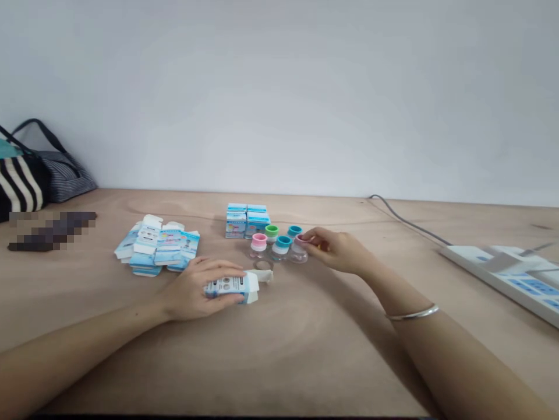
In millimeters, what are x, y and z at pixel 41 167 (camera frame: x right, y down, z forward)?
(-601, -145, 342)

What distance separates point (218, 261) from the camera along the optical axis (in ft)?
0.89

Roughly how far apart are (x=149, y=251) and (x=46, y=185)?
431 millimetres

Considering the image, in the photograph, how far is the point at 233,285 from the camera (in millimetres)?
264

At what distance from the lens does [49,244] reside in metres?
0.31

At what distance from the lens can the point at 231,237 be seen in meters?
0.42

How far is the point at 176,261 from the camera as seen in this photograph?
11.45 inches

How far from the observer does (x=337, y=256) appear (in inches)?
12.09

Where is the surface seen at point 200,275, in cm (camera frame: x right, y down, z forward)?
(-10.1, 11.4, 22.9)

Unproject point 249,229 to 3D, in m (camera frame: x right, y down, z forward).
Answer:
(-0.067, 0.058, 0.412)

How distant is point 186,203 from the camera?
0.54 m

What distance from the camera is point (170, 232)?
0.35m

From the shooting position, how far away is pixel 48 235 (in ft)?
1.00

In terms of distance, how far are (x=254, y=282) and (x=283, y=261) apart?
11.2 centimetres

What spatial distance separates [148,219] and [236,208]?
0.20m

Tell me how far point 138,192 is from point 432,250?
2.784 feet

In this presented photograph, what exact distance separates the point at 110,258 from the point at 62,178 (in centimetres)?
36.4
